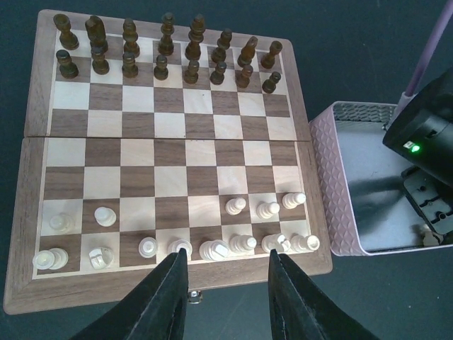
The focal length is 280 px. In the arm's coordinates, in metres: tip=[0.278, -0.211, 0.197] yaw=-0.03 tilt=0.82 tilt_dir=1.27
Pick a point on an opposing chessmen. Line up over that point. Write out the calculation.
Opposing chessmen: pixel (68, 39)
Going straight down, the gripper lands at: (179, 267)
Offset right in the picture ≈ -0.123 m
Offset up in the picture ≈ 0.208 m
Picture right, in the arm's axes = (cos(yaw), sin(yaw)) = (cos(-0.03), sin(-0.03)) = (1.000, -0.030)
Picture up, in the arm's axes = (-sin(yaw), cos(yaw)) = (0.030, 1.000)
Move = offset right × picture right + offset up × picture up = -0.123 × (1.000, -0.030) + 0.208 × (0.030, 1.000) = (-0.117, 0.212) m
Target = tip + move = (0.278, -0.211) + (-0.117, 0.212) = (0.161, 0.001) m
Distance to move = √((-0.117)² + 0.212²) = 0.242 m
Already lined up (within 0.02 m)? 0.242 ≥ 0.02, so no
